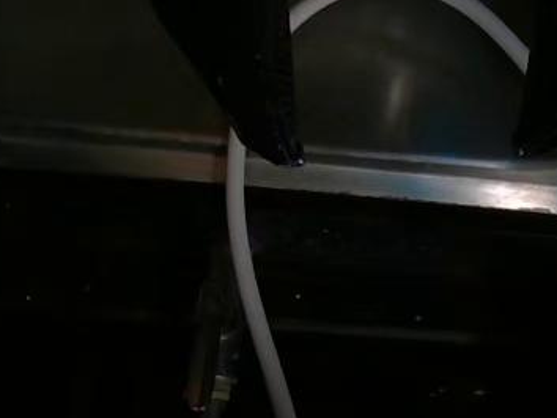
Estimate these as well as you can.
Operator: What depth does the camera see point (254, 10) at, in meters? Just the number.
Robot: 0.074
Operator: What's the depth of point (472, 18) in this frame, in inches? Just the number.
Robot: 14.7
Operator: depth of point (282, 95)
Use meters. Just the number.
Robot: 0.092
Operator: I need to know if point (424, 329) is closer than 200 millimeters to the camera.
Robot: nope
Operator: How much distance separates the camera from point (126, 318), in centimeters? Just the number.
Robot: 46.2
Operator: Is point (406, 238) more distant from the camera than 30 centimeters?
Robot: yep
